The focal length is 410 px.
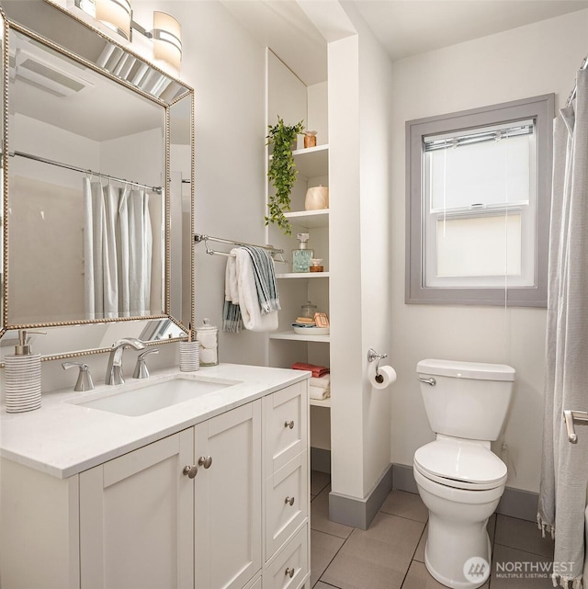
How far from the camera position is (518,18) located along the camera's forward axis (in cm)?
210

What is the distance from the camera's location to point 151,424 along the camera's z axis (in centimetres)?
95

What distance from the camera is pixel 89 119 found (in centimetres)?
136

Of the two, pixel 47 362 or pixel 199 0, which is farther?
pixel 199 0

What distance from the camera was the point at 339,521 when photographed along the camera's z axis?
6.86 ft

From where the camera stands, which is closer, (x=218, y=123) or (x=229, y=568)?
(x=229, y=568)

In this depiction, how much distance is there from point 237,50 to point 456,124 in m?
1.26

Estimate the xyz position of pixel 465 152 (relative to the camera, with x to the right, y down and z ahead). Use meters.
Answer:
(0.99, -0.81, 2.36)

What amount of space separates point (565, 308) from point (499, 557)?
115cm

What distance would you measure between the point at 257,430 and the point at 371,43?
80.5 inches

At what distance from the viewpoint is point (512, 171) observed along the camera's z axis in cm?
224

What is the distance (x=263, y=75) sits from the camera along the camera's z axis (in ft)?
7.78

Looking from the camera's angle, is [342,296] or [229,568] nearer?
[229,568]

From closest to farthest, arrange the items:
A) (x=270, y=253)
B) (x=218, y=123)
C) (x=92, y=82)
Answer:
(x=92, y=82) < (x=218, y=123) < (x=270, y=253)

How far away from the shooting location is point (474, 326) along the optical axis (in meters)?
2.27

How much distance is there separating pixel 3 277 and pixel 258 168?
1.49 meters

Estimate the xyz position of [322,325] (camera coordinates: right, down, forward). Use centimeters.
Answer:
(16, 17, 229)

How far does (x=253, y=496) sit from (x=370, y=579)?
32.7 inches

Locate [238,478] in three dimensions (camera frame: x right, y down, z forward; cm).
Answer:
(-16, 54, 119)

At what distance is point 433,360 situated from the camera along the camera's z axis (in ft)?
7.32

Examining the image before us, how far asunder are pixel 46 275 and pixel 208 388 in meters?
0.65

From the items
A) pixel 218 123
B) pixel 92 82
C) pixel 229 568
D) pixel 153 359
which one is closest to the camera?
pixel 229 568

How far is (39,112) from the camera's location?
1.22m
